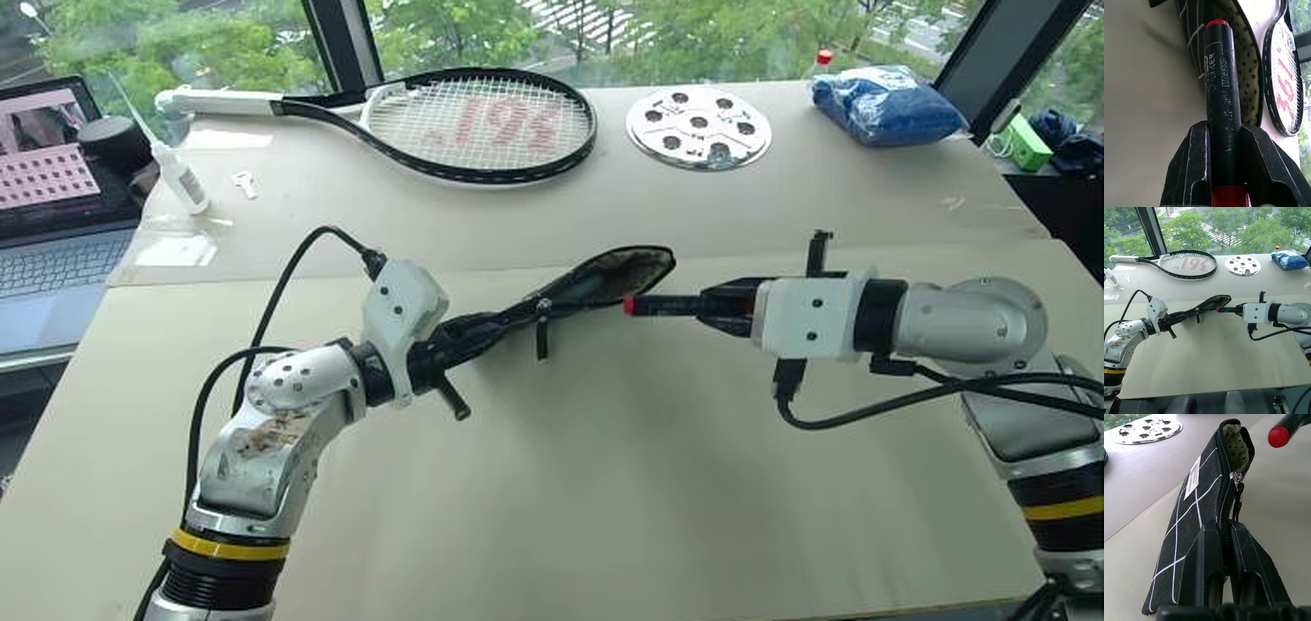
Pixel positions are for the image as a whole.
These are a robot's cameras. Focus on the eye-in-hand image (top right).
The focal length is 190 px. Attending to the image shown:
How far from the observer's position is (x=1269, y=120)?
0.45m

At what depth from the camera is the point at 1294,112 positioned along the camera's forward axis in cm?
54.4

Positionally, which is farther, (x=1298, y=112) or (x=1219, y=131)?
(x=1298, y=112)

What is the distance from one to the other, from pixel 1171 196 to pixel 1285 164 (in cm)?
3.8

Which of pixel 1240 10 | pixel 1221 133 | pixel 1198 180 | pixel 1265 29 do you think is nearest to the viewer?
pixel 1198 180

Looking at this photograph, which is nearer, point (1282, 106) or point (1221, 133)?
point (1221, 133)

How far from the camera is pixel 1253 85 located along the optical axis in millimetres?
176

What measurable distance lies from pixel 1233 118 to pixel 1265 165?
3.4cm

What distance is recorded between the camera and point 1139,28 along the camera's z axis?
0.648ft

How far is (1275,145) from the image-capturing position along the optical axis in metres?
0.07

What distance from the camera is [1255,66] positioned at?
172 millimetres

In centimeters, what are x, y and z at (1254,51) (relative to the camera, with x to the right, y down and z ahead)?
(4.3, -4.7, 16.9)

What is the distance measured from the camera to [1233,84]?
0.331ft

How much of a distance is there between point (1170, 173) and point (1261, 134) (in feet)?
0.13

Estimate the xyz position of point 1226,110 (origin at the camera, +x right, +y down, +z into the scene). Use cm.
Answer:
(0.9, 0.3, 9.2)

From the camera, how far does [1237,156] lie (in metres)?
0.08

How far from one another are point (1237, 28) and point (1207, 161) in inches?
5.56
